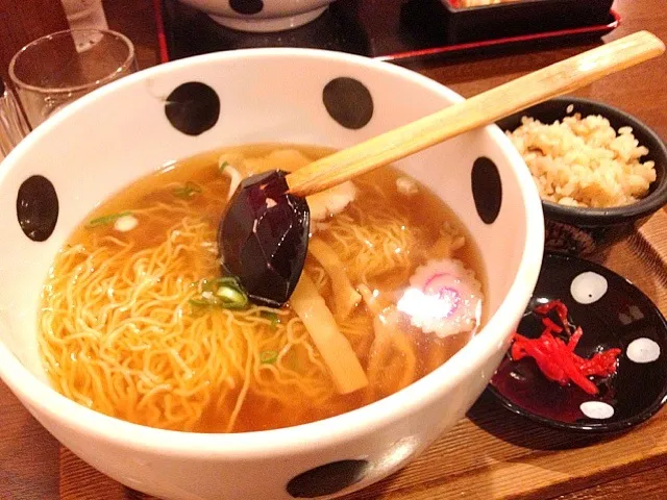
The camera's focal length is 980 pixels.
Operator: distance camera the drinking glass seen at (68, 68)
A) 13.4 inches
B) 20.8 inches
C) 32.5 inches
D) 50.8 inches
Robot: B)
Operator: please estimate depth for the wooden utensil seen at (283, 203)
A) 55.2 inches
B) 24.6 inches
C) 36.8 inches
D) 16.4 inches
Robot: D)
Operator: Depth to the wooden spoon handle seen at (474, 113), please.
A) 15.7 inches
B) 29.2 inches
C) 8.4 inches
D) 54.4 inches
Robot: A)
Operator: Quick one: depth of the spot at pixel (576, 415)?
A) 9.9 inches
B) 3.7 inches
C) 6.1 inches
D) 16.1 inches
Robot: D)
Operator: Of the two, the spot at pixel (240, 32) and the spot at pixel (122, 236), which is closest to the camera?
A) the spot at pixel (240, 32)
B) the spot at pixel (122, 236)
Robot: B)
